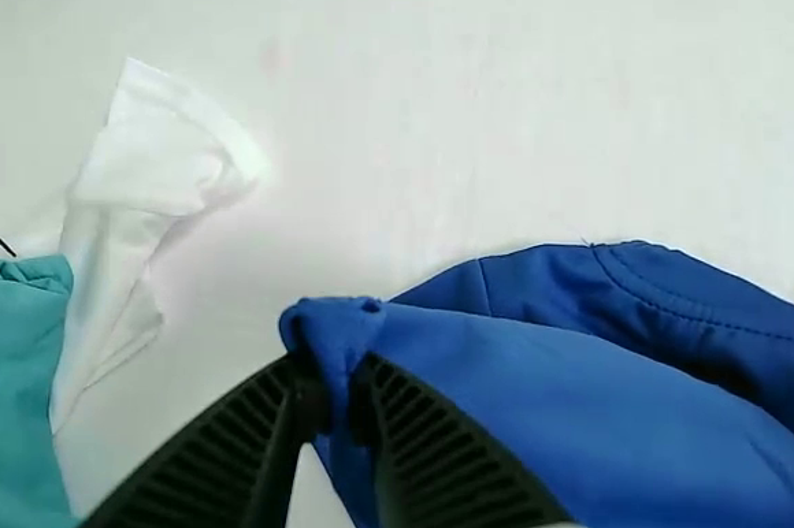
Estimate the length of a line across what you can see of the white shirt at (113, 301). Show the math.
Physical span ≈ 18.7 cm
Endpoints: (54, 435), (205, 96)
Apparent span = sqrt((205 - 54)^2 + (435 - 96)^2) = 371 px
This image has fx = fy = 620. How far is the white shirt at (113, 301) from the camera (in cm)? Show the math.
Depth = focal length * physical span / apparent span = 620 * 18.7 / 371 = 31.3 cm
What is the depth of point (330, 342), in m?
0.129
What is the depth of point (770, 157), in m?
0.268
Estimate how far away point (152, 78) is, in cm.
34.4
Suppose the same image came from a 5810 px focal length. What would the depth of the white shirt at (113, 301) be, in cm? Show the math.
Depth = focal length * physical span / apparent span = 5810 * 18.7 / 371 = 292.8 cm
